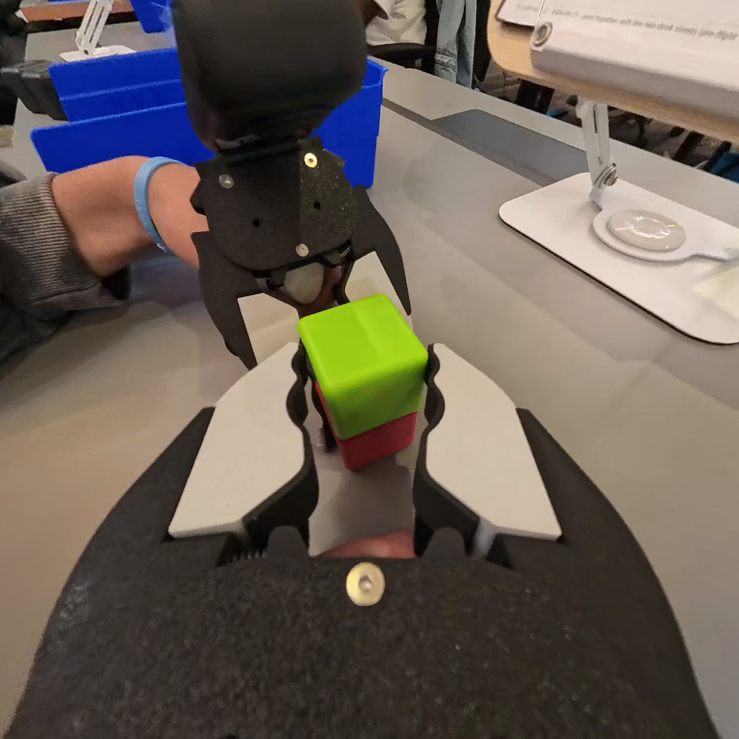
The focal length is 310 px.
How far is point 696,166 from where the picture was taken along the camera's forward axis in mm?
1704

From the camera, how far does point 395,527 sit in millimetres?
158

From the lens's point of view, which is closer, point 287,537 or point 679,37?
point 287,537

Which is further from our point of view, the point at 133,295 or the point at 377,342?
the point at 133,295

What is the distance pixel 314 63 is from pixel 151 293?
25.9 cm

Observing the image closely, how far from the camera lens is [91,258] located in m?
0.210

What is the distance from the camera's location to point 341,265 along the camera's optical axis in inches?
6.91

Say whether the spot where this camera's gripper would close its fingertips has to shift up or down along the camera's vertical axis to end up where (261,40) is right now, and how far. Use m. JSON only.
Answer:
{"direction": "up", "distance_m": 0.060}

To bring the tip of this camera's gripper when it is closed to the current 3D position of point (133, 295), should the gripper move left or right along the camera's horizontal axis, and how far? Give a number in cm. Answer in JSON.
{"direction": "left", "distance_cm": 20.0}

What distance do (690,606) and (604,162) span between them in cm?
35.2

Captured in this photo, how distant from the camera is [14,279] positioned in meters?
0.196

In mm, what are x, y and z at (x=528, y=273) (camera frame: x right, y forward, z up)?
(138, 270, 83)

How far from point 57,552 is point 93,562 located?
6.11 inches

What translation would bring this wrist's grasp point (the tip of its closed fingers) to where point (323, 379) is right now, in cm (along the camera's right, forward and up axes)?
(-1.6, -3.4, -1.3)

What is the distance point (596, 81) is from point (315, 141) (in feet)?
0.600

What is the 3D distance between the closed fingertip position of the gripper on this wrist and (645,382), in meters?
0.193

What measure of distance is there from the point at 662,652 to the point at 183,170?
0.269m

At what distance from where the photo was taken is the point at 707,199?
1.089ft

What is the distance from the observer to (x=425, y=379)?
0.126m

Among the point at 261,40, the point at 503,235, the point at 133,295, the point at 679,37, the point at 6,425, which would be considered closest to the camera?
the point at 261,40

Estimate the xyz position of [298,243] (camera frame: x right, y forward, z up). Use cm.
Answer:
(-3.4, 14.9, 6.1)

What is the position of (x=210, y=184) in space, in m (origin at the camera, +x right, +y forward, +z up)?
(-0.070, 0.136, 0.081)

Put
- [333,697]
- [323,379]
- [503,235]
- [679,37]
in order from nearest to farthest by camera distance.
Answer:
[333,697], [323,379], [679,37], [503,235]

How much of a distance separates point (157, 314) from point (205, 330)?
0.158 ft

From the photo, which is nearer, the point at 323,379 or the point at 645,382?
the point at 323,379

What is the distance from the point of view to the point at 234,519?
0.062 m

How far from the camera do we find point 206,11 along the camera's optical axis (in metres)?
0.061
